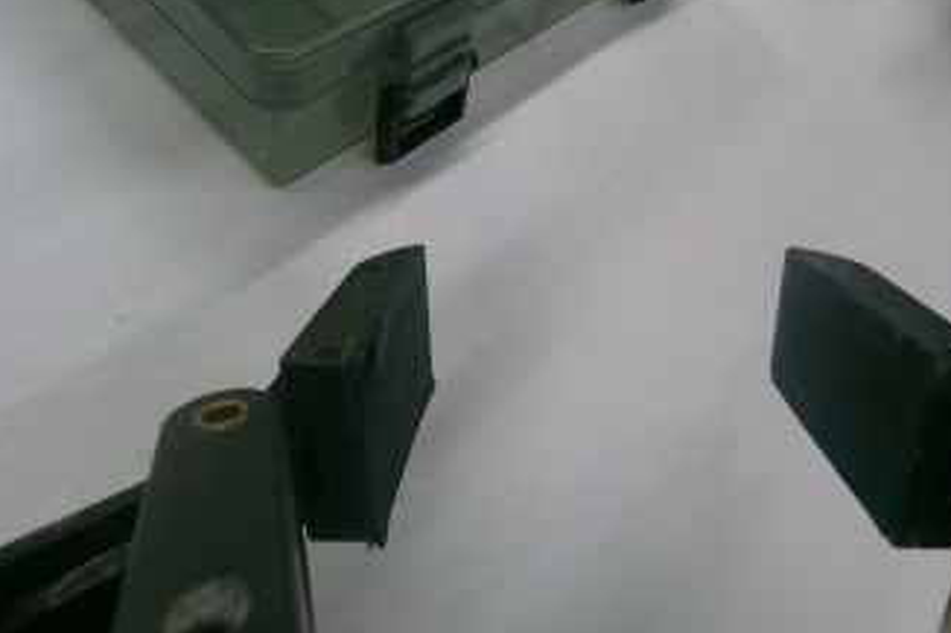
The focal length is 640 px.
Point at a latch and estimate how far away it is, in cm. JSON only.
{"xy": [421, 106], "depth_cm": 14.7}
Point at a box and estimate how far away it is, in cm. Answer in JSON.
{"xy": [319, 36], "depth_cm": 11.8}
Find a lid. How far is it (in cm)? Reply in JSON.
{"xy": [287, 4], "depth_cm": 11.8}
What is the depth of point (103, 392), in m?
0.121
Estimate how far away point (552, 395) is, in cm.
15.2
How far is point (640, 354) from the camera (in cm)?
16.5
